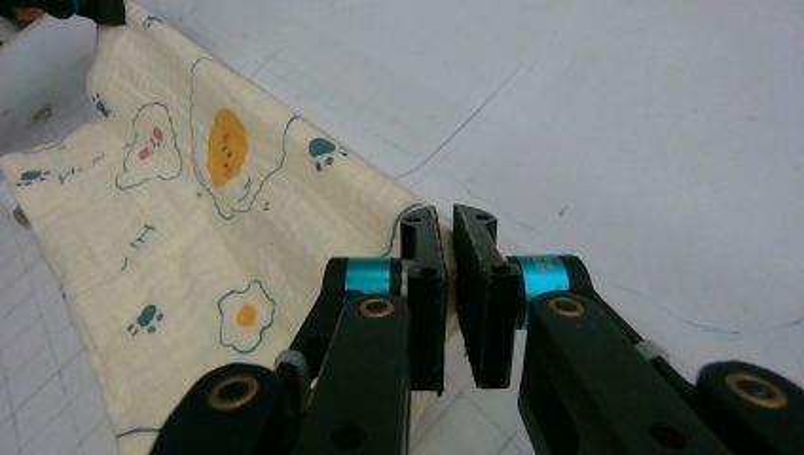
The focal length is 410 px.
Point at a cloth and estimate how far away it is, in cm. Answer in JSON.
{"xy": [196, 201], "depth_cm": 20.7}
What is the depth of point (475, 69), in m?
0.20
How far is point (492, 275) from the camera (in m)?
0.07
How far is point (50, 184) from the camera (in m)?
0.25
